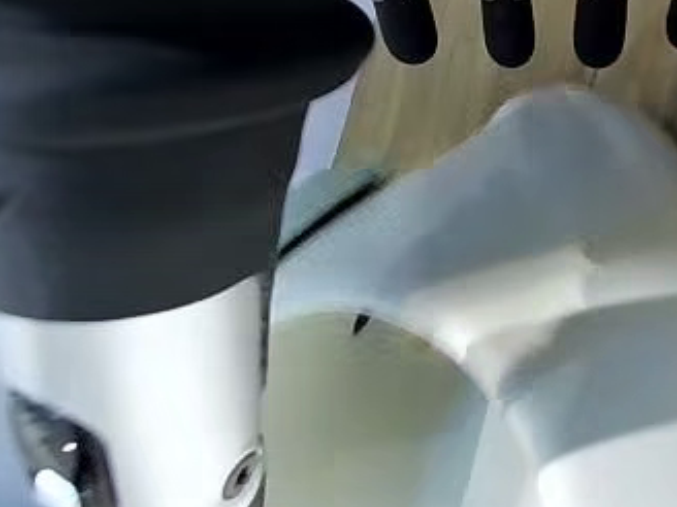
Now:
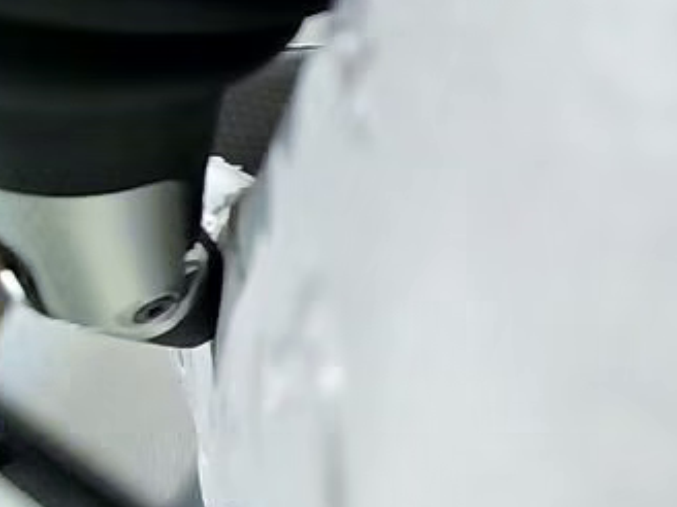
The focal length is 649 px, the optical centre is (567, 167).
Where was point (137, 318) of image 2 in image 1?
on the gripper
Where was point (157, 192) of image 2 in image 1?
moved
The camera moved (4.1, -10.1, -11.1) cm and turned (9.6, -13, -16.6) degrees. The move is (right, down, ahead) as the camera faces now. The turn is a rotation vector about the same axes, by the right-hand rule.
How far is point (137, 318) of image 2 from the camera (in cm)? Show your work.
In image 1: it moves with the camera, so can't triangulate
Depth by eye ≈ 9.9 cm
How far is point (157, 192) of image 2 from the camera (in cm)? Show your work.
In image 1: it moved, so can't triangulate
Depth by eye ≈ 8.6 cm
